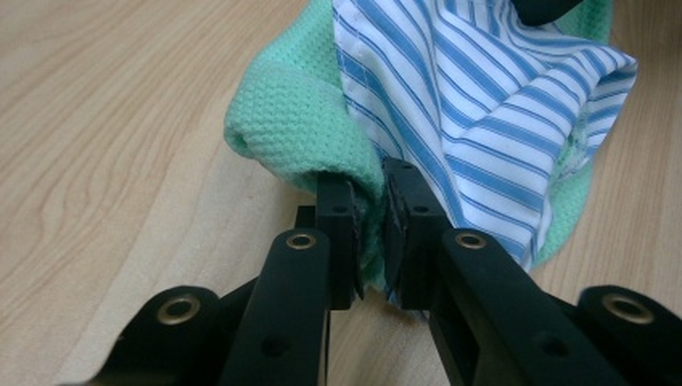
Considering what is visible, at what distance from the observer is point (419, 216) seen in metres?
0.07

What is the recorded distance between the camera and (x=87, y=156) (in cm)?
13.7

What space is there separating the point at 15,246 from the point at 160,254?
50 mm

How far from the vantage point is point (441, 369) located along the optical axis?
108 millimetres

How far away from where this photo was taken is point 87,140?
140mm

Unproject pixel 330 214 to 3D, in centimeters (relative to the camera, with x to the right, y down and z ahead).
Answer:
(-0.2, 0.5, 7.7)

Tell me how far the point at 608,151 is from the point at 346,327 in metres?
0.13

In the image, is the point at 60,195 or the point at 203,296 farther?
the point at 60,195

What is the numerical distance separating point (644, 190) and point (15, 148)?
0.25m

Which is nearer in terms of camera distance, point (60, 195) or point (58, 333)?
point (58, 333)

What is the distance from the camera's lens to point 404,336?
11.0cm

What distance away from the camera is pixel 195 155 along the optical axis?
138 millimetres

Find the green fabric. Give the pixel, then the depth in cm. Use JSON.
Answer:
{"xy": [306, 121], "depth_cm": 8.8}

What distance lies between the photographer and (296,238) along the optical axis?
0.07 metres

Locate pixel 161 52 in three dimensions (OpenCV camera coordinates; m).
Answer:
(-0.084, -0.066, 0.163)

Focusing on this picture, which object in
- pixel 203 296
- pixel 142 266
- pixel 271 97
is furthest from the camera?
pixel 142 266

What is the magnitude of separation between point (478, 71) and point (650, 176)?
0.09 m

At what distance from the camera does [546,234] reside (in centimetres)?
11.3
